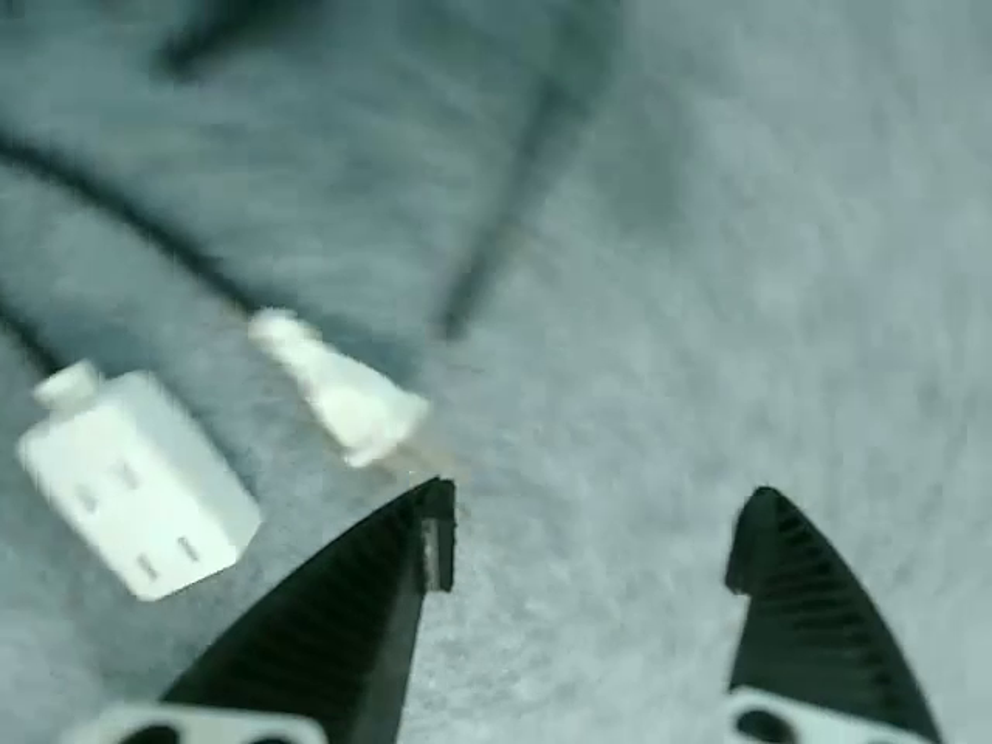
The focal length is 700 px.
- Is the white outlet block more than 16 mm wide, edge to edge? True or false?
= True
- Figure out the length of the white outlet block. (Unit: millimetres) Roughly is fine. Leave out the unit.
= 59
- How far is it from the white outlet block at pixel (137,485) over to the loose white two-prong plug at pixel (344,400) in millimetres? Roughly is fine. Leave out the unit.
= 52
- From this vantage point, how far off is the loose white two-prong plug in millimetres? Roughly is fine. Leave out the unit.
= 160
